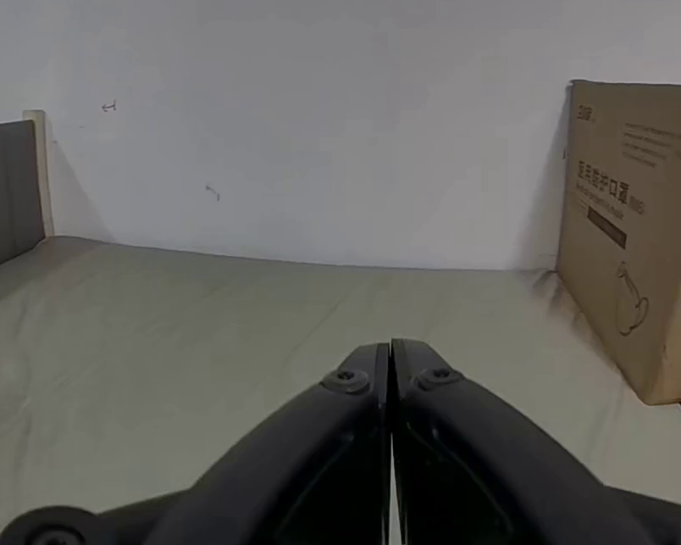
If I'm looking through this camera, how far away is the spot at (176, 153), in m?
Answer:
around 1.25m
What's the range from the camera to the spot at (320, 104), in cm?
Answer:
around 114cm
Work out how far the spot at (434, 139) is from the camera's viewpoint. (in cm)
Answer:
around 112cm
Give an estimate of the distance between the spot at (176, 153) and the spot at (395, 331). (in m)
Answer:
around 0.77m
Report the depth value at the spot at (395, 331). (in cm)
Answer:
around 93cm
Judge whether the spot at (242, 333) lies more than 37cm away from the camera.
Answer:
yes
